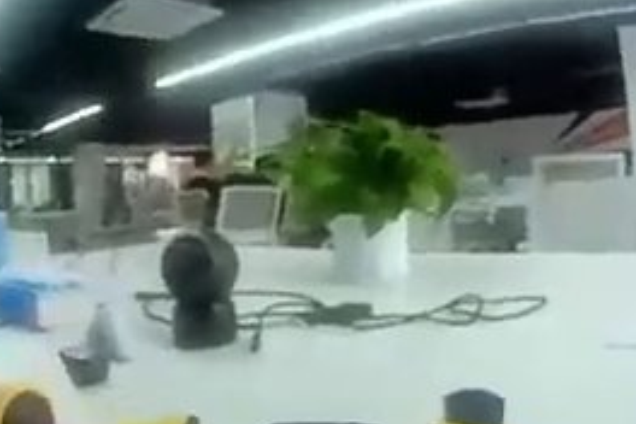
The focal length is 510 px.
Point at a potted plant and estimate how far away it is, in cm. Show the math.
Position in the image: (355, 177)
Opposite edges: (318, 226), (436, 138)
Apparent size = √((436 − 318)² + (226 − 138)²) = 147 px
Actual size ≈ 25.7 cm
Distance from the camera = focal length × actual size ÷ apparent size = 510 × 25.7 ÷ 147 = 89.2 cm
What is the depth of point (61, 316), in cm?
60.1
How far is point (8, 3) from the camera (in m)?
3.202
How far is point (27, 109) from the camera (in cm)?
469.2
